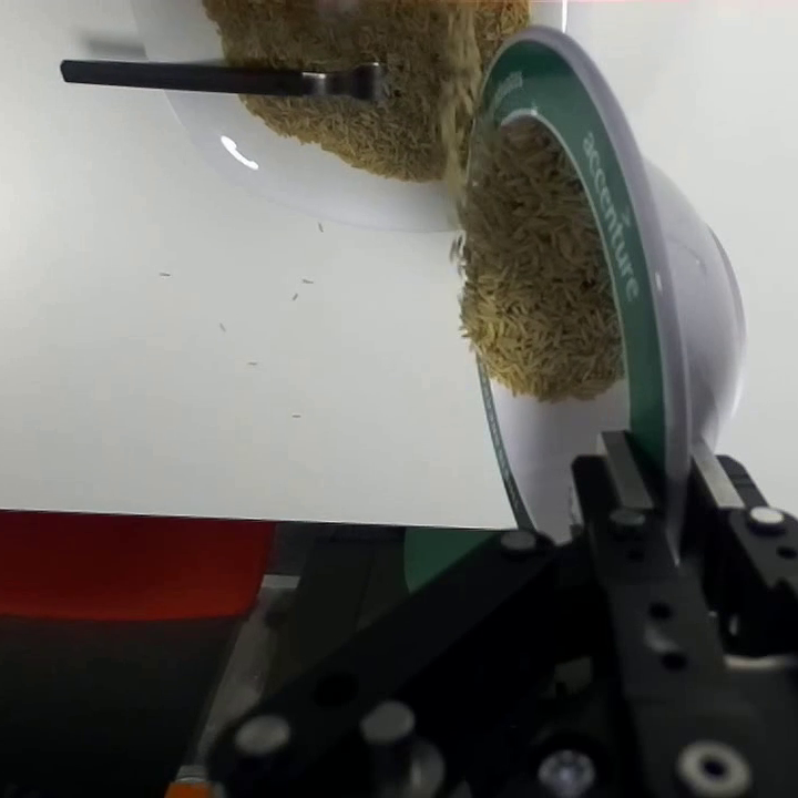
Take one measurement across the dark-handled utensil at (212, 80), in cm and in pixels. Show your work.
Physical size ≈ 15.6 cm
Endpoints: (64, 79), (384, 82)
Apparent size = √((384 − 64)² + (82 − 79)²) = 320 px
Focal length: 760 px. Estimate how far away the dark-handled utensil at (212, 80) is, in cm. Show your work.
Distance = focal length × physical size ÷ apparent size = 760 × 15.6 ÷ 320 = 37.0 cm
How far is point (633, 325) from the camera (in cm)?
14.9
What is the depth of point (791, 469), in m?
0.616
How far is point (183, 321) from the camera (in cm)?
57.1
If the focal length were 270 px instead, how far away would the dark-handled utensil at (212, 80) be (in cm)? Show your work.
Distance = focal length × physical size ÷ apparent size = 270 × 15.6 ÷ 320 = 13.2 cm
